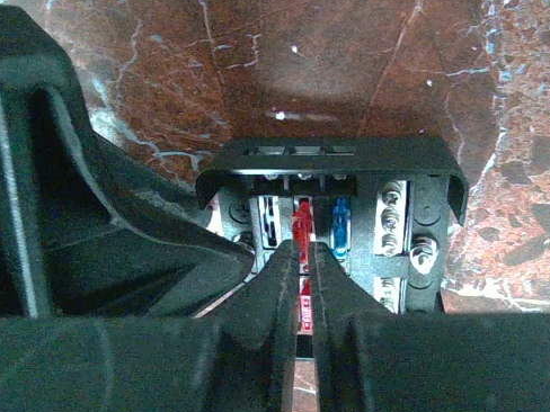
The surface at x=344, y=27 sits 0.147 metres from the camera.
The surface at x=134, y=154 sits 0.184 metres from the camera.
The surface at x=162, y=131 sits 0.177 metres from the camera.
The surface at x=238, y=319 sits 0.080 metres from the camera.
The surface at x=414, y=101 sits 0.154 metres from the camera.
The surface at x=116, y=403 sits 0.031 metres from the camera.
